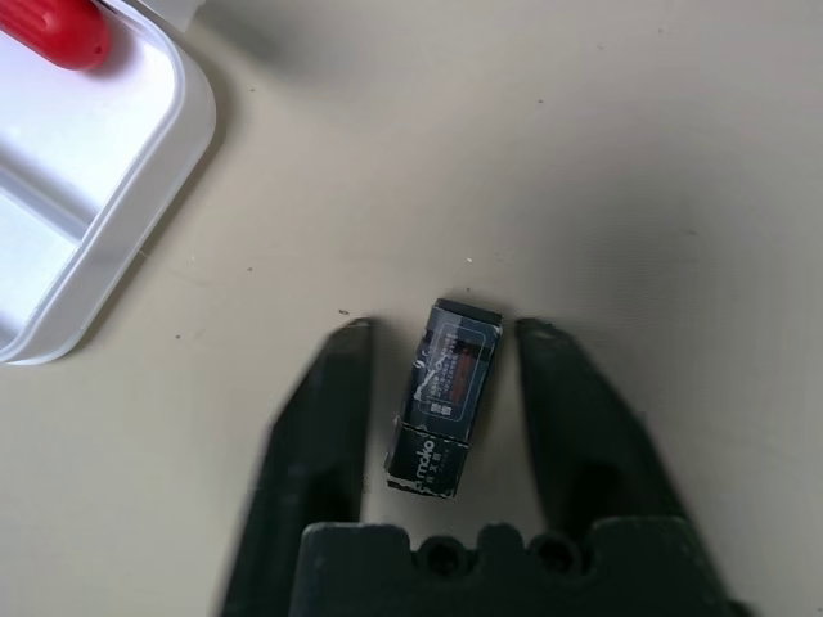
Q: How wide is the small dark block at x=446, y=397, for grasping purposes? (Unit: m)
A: 0.015 metres
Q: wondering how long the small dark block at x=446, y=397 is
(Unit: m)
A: 0.042 metres
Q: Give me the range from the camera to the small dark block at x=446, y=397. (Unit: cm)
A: 11.0 centimetres
